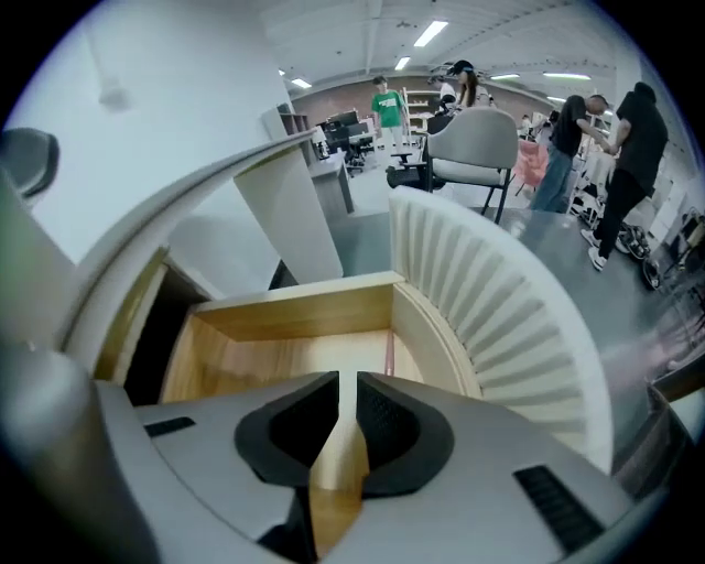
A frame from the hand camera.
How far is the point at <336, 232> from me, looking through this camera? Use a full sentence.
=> The distance between the lens and the point at <336, 232> is 1382 mm.
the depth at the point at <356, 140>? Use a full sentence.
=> Measured from the camera, the point at <356, 140> is 2848 mm away.
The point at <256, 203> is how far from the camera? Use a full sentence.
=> Relative to the camera, the point at <256, 203> sits at a depth of 528 mm.
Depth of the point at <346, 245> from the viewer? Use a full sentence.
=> The depth at the point at <346, 245> is 1244 mm.
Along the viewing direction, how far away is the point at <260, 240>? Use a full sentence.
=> The camera sees the point at <260, 240> at a depth of 963 mm.
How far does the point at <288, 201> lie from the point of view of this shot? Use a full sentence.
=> The range from the camera to the point at <288, 201> is 562 mm.
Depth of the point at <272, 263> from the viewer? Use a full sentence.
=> The point at <272, 263> is at a depth of 1081 mm.
